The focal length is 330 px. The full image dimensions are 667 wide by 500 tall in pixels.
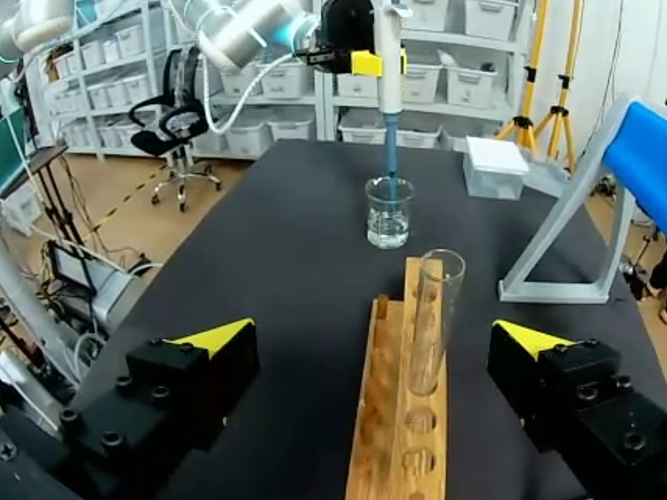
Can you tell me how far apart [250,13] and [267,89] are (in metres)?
1.551

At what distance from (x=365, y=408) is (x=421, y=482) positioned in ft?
0.385

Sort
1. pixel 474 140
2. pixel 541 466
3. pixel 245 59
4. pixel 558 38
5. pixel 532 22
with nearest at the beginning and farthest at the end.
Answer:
pixel 541 466 → pixel 245 59 → pixel 474 140 → pixel 532 22 → pixel 558 38

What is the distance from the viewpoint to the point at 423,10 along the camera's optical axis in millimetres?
1324

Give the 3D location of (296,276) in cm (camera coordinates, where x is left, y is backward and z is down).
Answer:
(4.8, -43.0, 3.5)

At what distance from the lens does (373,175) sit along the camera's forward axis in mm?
621

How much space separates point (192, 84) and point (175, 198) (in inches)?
30.43

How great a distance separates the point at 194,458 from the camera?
0.817ft

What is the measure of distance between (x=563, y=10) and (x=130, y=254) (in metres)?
3.135

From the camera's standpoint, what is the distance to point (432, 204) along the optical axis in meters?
0.531

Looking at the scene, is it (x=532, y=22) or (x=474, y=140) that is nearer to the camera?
(x=474, y=140)

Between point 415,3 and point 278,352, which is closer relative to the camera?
point 278,352

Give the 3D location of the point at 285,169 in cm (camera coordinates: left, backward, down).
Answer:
(10.0, -65.6, -16.4)

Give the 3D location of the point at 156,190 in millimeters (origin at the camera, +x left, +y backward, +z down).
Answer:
(1238, -2020, -368)

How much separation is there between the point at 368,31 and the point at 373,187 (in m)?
0.216

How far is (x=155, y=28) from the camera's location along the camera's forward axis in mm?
1833

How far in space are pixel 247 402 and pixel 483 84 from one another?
180.2 centimetres

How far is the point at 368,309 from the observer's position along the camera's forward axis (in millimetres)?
382

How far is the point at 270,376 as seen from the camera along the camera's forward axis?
0.322 m

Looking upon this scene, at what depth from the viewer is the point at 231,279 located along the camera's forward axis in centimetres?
42.8

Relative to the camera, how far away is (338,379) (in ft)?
1.035

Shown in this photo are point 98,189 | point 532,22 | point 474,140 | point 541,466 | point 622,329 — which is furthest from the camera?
point 98,189

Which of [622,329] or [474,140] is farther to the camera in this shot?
[474,140]
